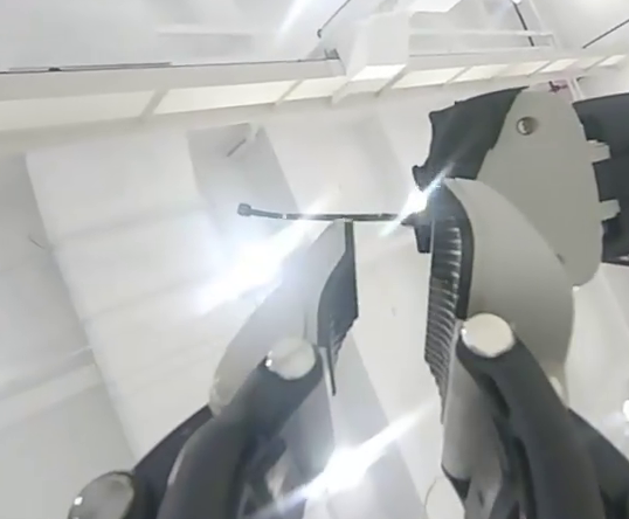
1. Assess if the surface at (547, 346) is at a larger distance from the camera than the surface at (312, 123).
no
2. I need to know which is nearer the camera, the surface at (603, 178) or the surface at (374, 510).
the surface at (603, 178)
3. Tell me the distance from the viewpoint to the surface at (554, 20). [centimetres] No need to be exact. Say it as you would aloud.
six hundred forty-nine centimetres
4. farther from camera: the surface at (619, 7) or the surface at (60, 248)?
the surface at (619, 7)
